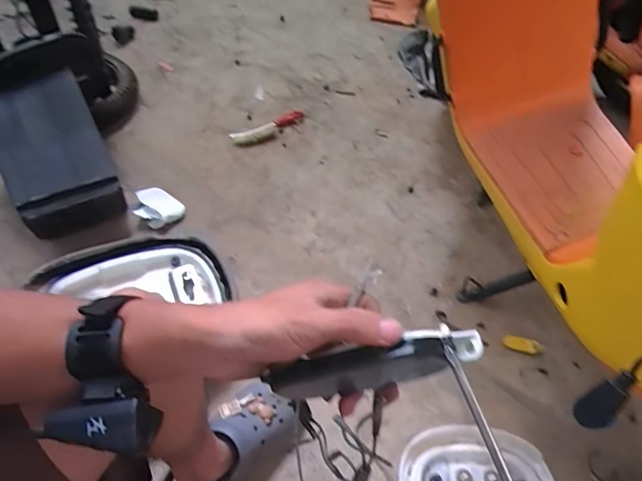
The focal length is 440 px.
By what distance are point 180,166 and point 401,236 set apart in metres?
0.539

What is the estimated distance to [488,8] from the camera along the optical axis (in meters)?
0.802

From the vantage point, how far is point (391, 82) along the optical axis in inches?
52.38

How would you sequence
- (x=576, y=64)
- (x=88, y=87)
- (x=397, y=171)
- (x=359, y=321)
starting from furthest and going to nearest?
(x=397, y=171)
(x=88, y=87)
(x=576, y=64)
(x=359, y=321)

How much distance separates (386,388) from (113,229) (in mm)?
785

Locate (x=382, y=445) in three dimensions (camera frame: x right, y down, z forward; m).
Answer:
(0.104, 0.345, 0.735)

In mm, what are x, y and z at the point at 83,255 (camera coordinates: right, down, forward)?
(-426, 28, 782)

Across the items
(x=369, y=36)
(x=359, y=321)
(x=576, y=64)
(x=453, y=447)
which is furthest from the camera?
(x=369, y=36)

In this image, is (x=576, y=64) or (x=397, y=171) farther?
(x=397, y=171)

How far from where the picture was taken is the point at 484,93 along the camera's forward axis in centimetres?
87.2

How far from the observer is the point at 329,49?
1.406 m

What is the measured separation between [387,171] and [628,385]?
0.787m

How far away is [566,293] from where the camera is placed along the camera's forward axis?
27.42 inches

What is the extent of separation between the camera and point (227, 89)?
1.160 meters

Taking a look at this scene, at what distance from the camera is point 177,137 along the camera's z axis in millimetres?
1057

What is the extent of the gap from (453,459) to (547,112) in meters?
0.670

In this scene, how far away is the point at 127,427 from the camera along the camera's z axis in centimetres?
26.9

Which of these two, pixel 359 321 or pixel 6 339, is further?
pixel 6 339

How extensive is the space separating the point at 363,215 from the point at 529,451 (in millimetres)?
559

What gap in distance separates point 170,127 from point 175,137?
0.087 ft

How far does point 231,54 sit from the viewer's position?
1303mm

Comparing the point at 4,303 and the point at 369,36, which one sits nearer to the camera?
the point at 4,303

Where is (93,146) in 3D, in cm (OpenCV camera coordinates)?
(-44.4, -18.5, 85.4)
